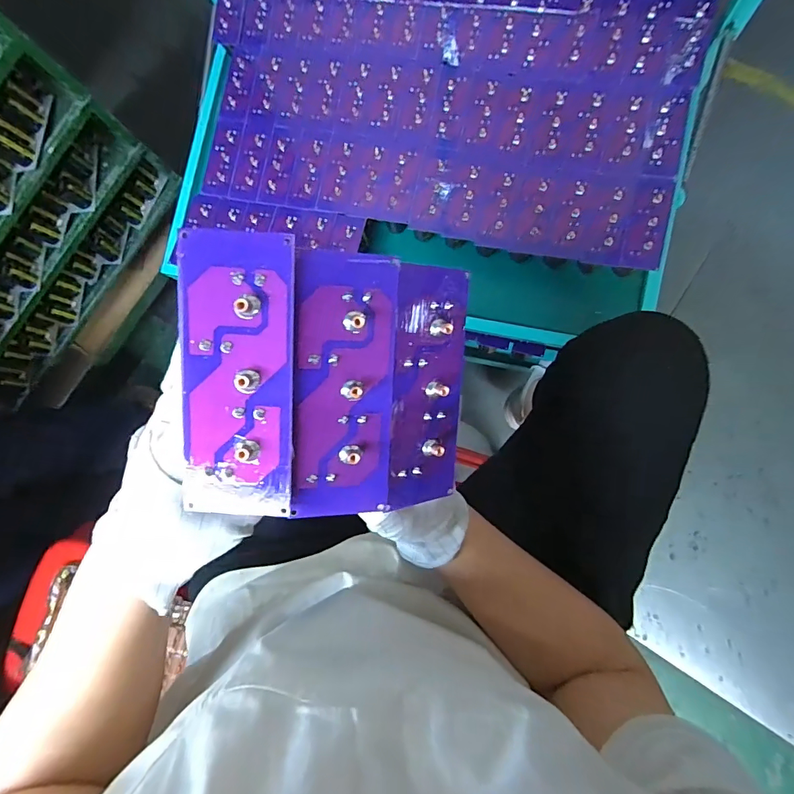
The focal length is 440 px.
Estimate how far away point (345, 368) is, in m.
0.225
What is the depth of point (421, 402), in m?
0.245
